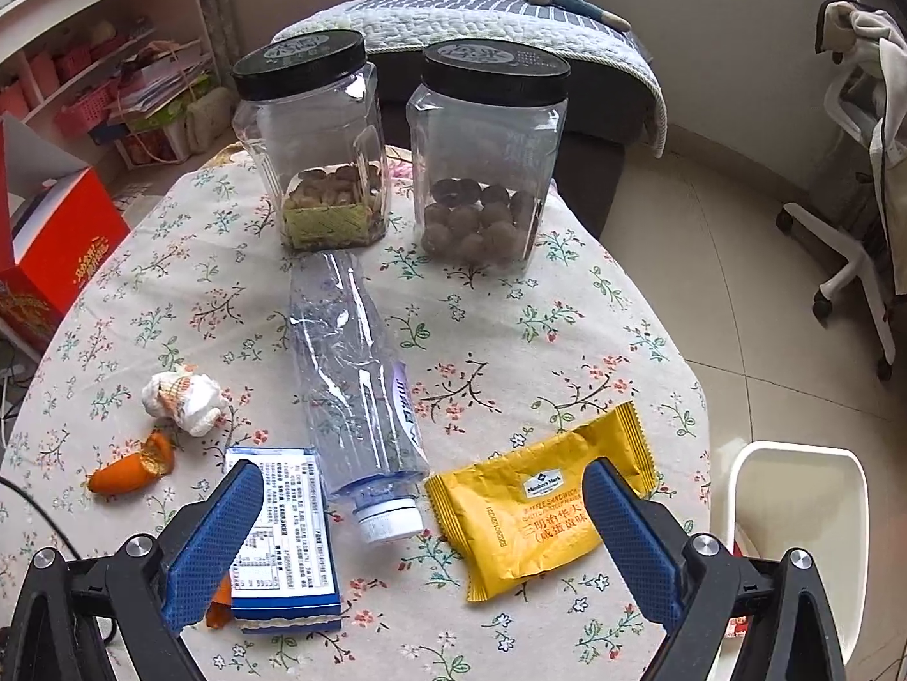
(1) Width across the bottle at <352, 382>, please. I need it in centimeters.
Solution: I'd put it at 5.7 cm.
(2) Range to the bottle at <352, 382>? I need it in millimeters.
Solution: It's 201 mm away.
